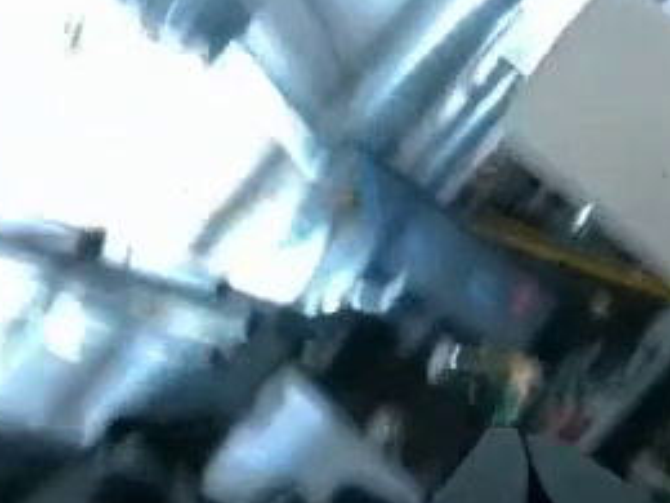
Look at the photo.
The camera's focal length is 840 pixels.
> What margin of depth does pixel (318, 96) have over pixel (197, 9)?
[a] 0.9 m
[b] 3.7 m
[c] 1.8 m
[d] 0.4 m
d
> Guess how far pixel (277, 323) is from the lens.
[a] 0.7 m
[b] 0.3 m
a
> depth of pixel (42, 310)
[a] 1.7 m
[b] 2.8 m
b
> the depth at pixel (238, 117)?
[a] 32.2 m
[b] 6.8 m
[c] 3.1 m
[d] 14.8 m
c
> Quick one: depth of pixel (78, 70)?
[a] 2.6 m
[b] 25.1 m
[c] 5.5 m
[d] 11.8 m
a
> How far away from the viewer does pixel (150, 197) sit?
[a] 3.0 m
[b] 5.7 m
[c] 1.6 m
a
